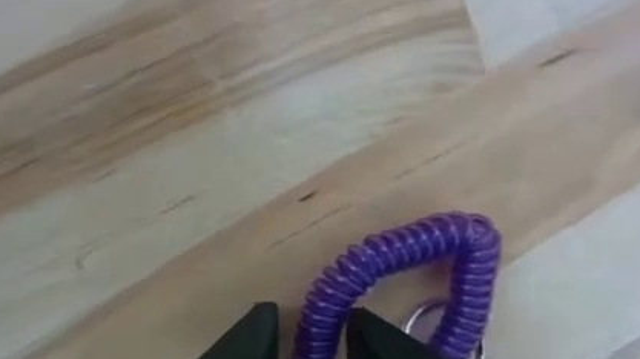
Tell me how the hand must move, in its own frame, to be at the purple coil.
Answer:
right 2.9 cm / up 2.2 cm / back 0.1 cm
